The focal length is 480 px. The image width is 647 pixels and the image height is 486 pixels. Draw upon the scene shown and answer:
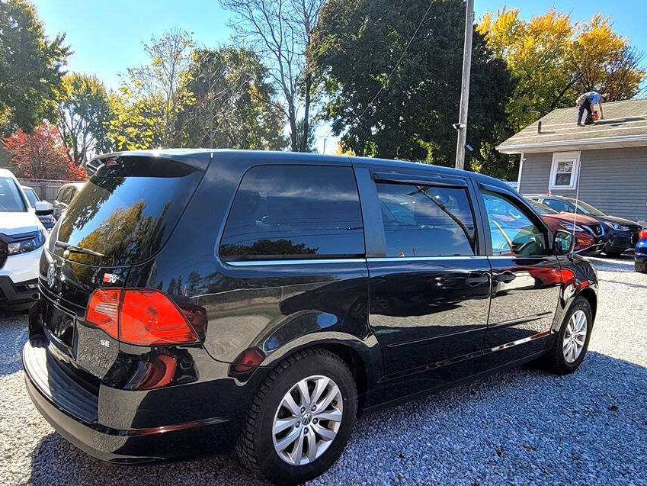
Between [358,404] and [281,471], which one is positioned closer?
[281,471]

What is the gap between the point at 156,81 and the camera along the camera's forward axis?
18.0 metres

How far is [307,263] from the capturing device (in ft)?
8.19

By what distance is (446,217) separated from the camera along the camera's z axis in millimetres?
3394

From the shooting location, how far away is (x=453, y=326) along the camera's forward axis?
10.7 feet

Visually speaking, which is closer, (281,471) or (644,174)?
(281,471)

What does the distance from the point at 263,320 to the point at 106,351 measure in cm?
73

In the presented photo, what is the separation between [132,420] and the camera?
197 cm

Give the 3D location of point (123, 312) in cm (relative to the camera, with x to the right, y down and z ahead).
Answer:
(-87, 30, 199)

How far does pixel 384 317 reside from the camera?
2811mm

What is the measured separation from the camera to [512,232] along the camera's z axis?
156 inches

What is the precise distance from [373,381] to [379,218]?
3.13 feet

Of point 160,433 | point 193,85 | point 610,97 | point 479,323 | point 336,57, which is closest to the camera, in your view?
point 160,433

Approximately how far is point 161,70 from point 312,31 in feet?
41.6

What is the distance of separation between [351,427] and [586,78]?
3891cm

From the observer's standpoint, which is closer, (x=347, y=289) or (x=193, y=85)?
(x=347, y=289)

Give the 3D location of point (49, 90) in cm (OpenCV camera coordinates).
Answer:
(-1541, -855, 2580)

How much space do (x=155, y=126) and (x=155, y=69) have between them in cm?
212

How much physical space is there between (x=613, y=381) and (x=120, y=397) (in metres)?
4.33

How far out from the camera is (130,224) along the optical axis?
222cm

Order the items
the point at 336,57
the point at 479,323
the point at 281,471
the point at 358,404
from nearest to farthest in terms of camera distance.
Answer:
the point at 281,471
the point at 358,404
the point at 479,323
the point at 336,57

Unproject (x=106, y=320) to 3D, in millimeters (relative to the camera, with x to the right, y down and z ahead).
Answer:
(-981, 350, 2045)

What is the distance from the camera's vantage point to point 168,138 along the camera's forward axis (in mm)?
17781
